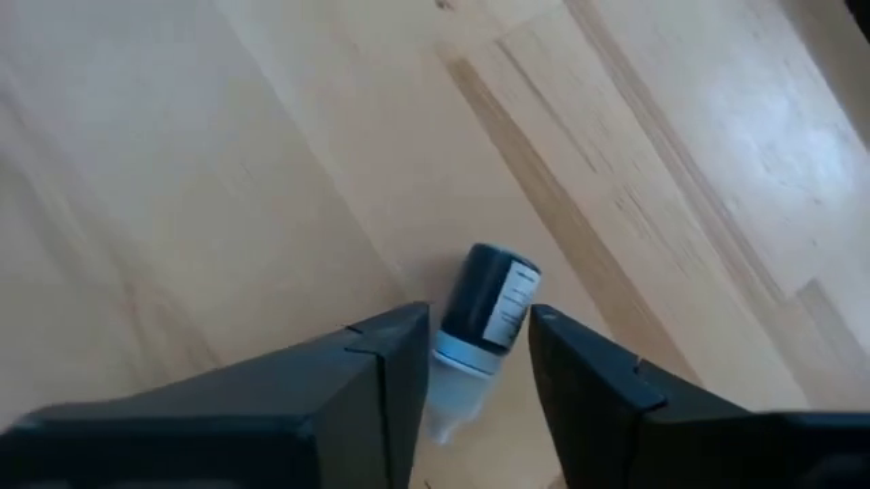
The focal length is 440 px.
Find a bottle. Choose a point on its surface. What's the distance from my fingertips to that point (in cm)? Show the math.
Where the fingertips would meet: pixel (487, 322), depth: about 10.9 cm
Bottle: pixel (499, 277), depth: about 9.4 cm
Ahead = object depth - fingertip depth = 9.4 - 10.9 = -1.5 cm
Right of the fingertips: about 0.1 cm
Down from the fingertips: about -1.2 cm
Distance = sqrt(ahead^2 + right^2 + down^2) = sqrt((-1.5)^2 + 0.1^2 + (-1.2)^2) = 1.9 cm
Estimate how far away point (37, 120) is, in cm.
9.0
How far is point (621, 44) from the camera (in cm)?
12.1
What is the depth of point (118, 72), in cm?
9.3
